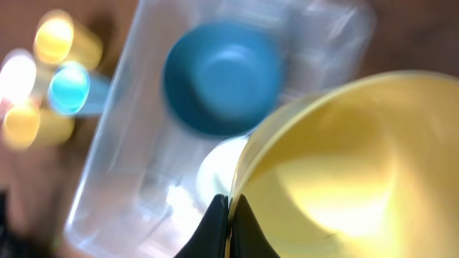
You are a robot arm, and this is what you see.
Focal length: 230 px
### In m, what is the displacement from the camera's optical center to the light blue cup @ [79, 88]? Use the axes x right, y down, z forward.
(-0.260, -0.069, 0.404)

